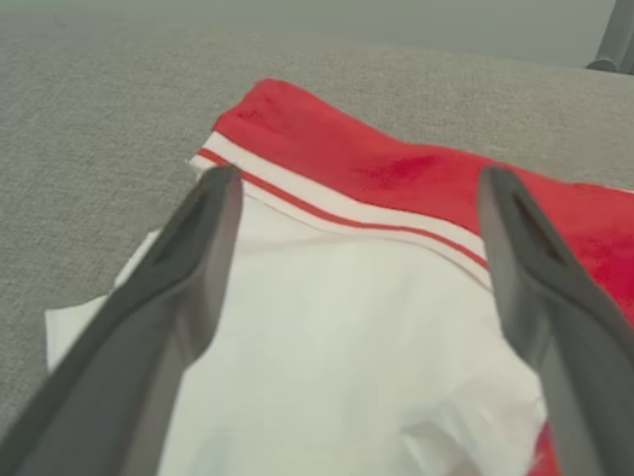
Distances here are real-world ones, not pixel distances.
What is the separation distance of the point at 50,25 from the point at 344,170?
0.265 metres

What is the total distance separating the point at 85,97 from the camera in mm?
296

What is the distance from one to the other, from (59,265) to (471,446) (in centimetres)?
15.8

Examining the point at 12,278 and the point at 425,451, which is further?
the point at 12,278

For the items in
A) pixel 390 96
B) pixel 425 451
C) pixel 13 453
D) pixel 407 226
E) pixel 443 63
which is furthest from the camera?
pixel 443 63

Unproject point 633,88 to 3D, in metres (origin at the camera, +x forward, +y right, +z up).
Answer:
(0.336, 0.190, 0.088)

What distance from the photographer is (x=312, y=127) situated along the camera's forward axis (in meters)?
0.216

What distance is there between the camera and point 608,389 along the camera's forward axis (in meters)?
0.067

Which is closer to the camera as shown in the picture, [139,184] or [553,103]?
[139,184]

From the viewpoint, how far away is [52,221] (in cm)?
23.2

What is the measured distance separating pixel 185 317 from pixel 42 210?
0.180 metres

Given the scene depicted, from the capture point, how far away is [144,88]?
0.992 ft

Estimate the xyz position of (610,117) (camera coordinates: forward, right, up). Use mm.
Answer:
(305, 158, 64)

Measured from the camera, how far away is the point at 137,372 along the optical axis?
72mm

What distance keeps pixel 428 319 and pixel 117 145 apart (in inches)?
6.78

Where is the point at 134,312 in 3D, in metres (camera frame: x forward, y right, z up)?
(0.077, -0.023, -0.009)

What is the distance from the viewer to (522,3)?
60.8cm

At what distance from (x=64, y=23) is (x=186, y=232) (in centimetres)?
34.6

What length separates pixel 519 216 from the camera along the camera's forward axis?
90mm

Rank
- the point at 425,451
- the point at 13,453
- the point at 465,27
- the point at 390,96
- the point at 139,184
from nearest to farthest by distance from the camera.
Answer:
the point at 13,453 < the point at 425,451 < the point at 139,184 < the point at 390,96 < the point at 465,27

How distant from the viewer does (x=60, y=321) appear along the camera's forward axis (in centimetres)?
19.2

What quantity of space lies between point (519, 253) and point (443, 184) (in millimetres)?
126

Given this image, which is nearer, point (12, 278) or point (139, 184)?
point (12, 278)
